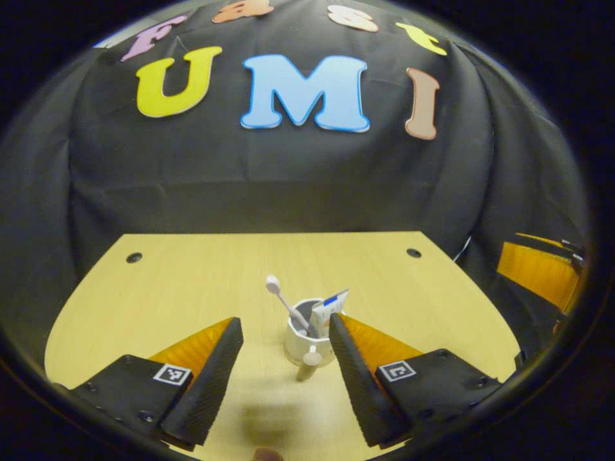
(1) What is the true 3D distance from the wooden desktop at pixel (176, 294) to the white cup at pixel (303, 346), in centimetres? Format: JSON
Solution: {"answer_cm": 30.2}
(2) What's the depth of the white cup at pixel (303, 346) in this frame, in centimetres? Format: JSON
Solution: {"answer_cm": 23.8}
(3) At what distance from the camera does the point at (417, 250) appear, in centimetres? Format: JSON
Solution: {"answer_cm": 62.3}
